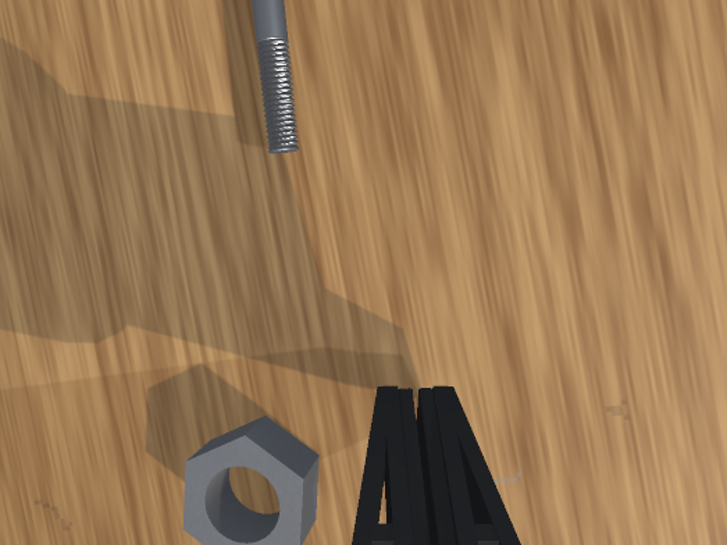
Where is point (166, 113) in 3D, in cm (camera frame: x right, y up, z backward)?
(-3.3, 2.7, -11.3)

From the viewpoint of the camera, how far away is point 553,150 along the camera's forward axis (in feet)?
0.337

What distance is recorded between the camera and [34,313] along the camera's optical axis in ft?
0.399

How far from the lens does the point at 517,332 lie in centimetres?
10.7

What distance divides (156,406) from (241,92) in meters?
0.056

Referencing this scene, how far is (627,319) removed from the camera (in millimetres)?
103

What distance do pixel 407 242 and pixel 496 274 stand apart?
1.5 centimetres

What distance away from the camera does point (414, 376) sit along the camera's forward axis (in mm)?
110

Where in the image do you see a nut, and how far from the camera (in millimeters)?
(232,519), 113 millimeters

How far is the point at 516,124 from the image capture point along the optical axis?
10.3 centimetres

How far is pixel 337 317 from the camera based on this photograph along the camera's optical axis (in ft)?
0.366

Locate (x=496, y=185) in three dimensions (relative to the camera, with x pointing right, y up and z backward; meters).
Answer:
(0.020, 0.013, -0.105)

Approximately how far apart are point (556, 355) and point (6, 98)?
0.338 feet

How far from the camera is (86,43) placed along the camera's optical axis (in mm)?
114

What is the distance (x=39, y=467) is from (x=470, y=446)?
8.2 centimetres
